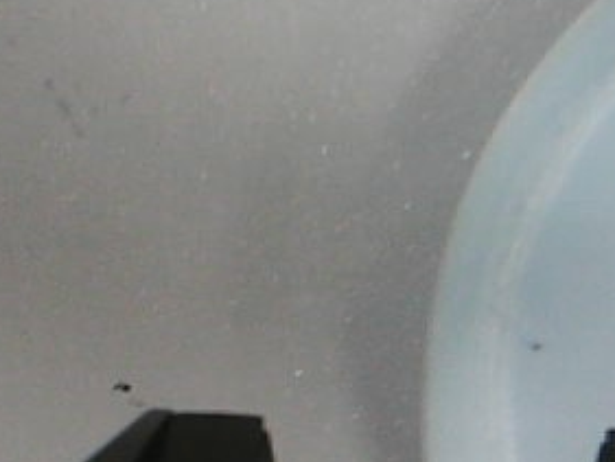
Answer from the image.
Quick one: depth of the point at (x=171, y=141) (inches)?
about 7.7 inches

Please estimate how far the point at (x=416, y=77) lies from the point at (x=478, y=351). (in inches)
about 2.0 inches

Estimate the camera's range to the point at (x=478, y=351). (in inches)
about 7.4 inches

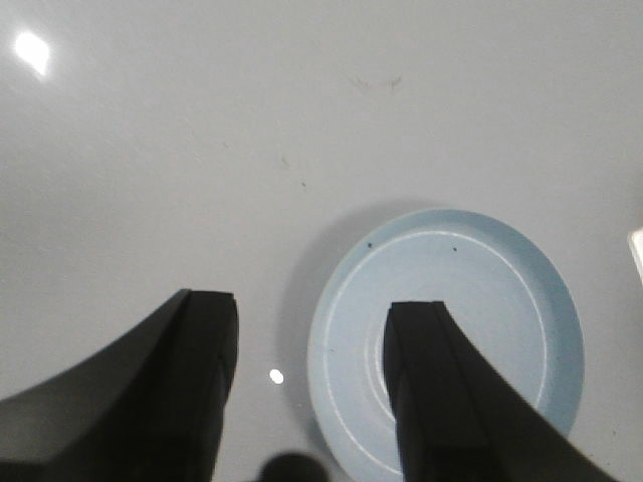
Quick one: depth of the point at (x=485, y=237) (inches)?
about 13.3 inches

Please estimate how far the point at (x=190, y=427) lies from the point at (x=585, y=462). (in inches)
about 2.2 inches

Estimate the camera's range to the point at (x=103, y=411). (in inches)
about 2.7 inches

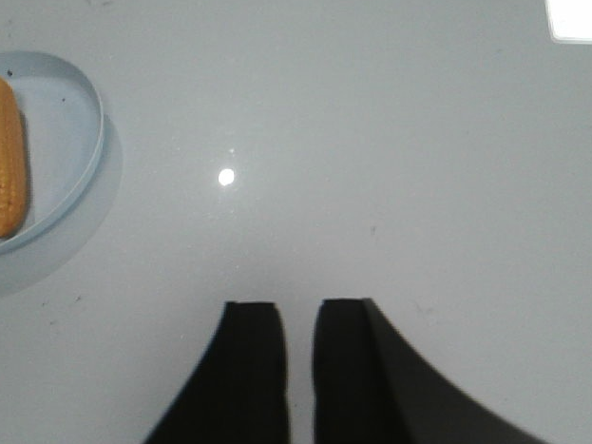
Quick one: depth of the point at (x=490, y=426) (inches)?
about 2.8 inches

Please estimate how far the point at (x=559, y=237) lies from the point at (x=490, y=426). (in inches)
about 11.2 inches

Estimate the camera's range to the point at (x=559, y=237). (in inches)
about 12.4 inches

